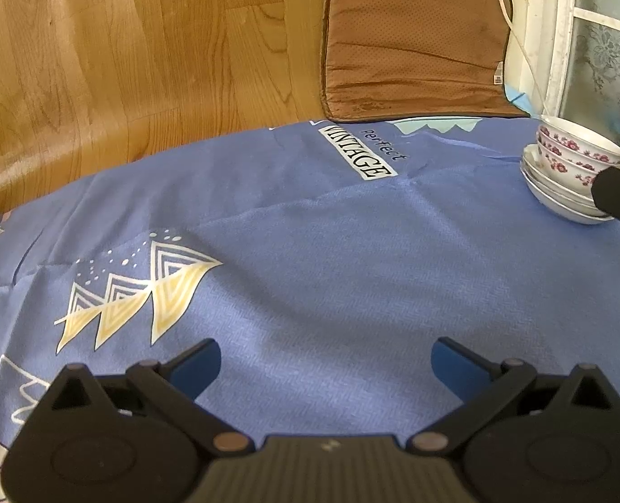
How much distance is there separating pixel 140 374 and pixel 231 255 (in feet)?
0.51

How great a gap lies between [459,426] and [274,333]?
12.9 centimetres

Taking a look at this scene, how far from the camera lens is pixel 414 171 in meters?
0.30

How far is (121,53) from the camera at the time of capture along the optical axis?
1.221 ft

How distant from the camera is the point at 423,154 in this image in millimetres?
328

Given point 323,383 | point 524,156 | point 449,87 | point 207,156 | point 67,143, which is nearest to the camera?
point 323,383

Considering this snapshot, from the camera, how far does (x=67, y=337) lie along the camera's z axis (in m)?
0.19

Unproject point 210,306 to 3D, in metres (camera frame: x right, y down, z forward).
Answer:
(-0.060, 0.033, 0.193)

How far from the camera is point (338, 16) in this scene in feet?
1.35

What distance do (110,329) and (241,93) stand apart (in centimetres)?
40.2

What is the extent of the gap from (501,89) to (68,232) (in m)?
0.74

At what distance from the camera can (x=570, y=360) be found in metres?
0.14

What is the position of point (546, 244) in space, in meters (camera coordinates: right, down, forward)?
(0.180, -0.007, 0.211)

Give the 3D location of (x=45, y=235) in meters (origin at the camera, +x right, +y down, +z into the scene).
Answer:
(-0.298, -0.021, 0.291)

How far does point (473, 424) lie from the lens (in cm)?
5.8

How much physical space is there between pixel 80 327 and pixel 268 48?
0.44 m

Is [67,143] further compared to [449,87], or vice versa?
[449,87]

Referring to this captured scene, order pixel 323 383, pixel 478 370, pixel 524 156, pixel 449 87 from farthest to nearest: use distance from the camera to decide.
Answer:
pixel 449 87, pixel 524 156, pixel 323 383, pixel 478 370

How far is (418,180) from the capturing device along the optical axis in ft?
0.92

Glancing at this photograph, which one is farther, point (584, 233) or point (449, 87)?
point (449, 87)

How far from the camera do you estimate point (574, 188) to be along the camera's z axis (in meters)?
0.21

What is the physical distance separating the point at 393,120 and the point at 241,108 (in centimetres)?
22.6

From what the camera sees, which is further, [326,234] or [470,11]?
[470,11]
